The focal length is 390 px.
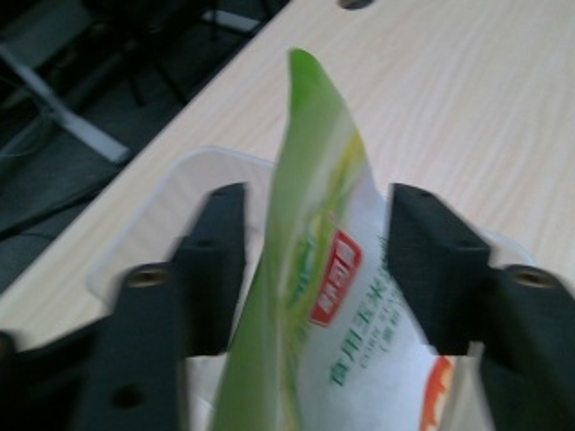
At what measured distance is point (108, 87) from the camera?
1.71 metres

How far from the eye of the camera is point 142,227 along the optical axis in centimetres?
27.4

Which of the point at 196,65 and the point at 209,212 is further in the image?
the point at 196,65

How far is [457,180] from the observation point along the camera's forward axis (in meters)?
0.32

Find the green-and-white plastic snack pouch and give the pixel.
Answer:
(335, 297)

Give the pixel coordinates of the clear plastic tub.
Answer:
(180,180)

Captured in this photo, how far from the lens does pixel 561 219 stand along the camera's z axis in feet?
0.93

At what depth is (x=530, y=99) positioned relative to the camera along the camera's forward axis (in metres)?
0.34

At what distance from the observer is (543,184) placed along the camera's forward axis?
0.987 ft

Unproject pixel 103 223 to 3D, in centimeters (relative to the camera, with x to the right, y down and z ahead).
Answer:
(-18.7, 0.8, 39.7)

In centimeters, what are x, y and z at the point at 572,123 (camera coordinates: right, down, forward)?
(24.0, -7.8, 32.2)

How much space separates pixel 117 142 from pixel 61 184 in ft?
0.88

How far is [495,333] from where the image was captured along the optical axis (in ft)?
0.23

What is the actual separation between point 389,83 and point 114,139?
1364 millimetres

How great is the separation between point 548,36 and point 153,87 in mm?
1534

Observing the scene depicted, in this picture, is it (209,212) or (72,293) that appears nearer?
(209,212)

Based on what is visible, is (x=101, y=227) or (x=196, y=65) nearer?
(x=101, y=227)

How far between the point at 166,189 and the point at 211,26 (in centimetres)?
171.2

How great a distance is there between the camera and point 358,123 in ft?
1.25

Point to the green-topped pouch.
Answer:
[315,270]
